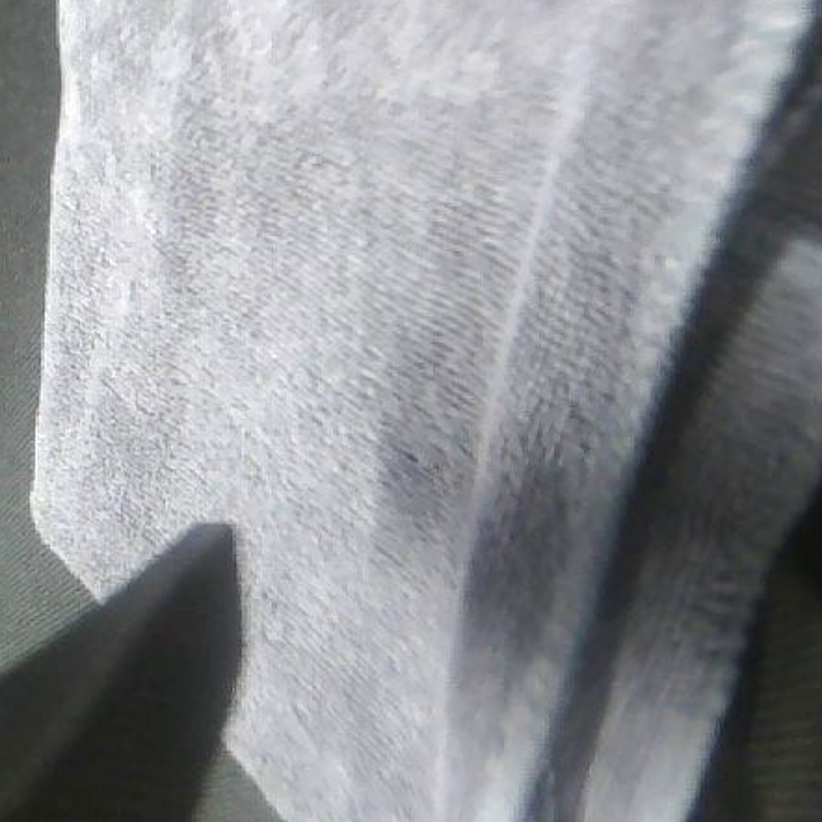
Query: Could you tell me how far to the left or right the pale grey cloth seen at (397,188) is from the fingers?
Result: 1.0 centimetres left
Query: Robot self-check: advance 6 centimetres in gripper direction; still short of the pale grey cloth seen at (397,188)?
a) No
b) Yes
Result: a
